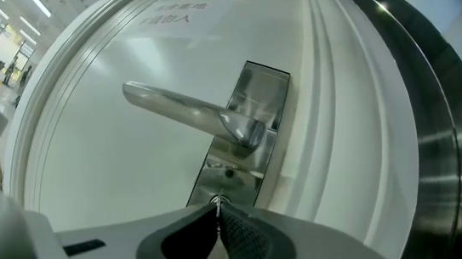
How much jaw opening does the steel lever handle at (186, 109) require? (in m) -> 0.021 m
Distance from the steel lever handle at (186, 109) to the white door at (118, 173)? (in m) -> 0.146 m
Need to know the nearer one: the steel lever handle at (186, 109) or the lock plate at (261, 92). -> the steel lever handle
